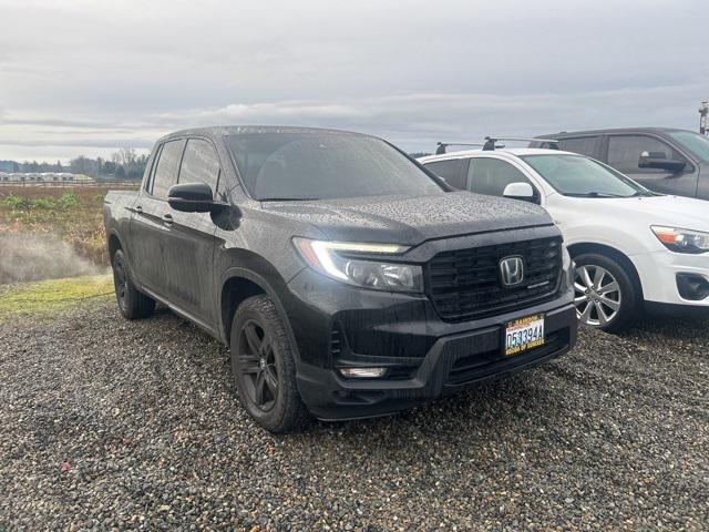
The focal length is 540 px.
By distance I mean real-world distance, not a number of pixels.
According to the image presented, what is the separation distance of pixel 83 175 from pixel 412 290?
8283cm

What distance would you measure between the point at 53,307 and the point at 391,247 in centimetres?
553

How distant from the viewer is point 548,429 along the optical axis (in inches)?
125

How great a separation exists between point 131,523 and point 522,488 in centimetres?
183

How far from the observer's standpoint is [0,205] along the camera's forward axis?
25.3 meters

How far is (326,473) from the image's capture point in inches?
110

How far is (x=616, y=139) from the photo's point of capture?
7688 millimetres

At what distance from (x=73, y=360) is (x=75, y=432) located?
1509mm

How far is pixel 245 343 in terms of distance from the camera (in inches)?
131

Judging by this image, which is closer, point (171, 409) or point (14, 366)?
point (171, 409)

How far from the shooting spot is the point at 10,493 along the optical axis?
268 cm

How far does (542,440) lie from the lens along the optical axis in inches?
121

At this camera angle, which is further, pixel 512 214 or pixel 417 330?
pixel 512 214

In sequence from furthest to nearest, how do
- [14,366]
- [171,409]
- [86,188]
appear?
[86,188] > [14,366] > [171,409]

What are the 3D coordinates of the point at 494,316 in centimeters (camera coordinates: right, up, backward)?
(74, -27, -286)

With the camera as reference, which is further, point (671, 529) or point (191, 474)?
point (191, 474)

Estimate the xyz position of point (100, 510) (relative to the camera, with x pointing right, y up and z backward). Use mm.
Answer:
(-1186, -1139, -2531)

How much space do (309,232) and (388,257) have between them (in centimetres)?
43

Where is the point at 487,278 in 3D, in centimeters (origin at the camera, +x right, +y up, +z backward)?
(70, -7, -286)

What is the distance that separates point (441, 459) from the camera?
2904mm

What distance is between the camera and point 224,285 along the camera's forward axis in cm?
340

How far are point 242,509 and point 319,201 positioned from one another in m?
1.79

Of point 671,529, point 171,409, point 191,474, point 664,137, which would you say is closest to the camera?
point 671,529
